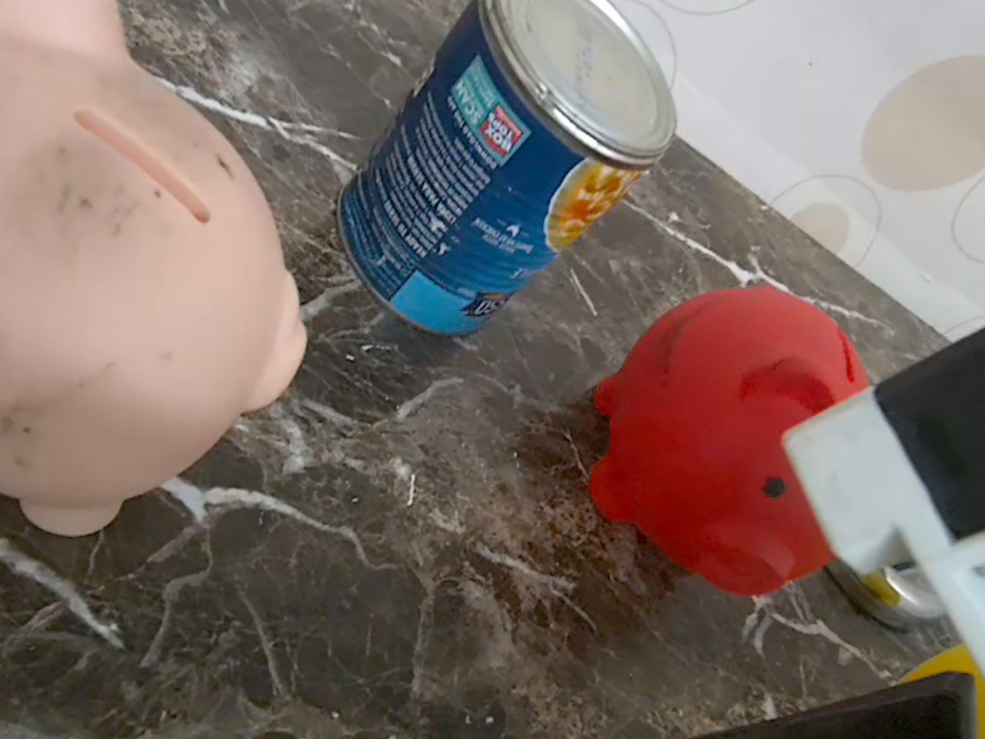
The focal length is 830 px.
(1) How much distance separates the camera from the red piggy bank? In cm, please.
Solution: 30.8
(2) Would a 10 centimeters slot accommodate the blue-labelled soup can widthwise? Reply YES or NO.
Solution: YES.
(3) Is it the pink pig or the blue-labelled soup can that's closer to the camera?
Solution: pink pig
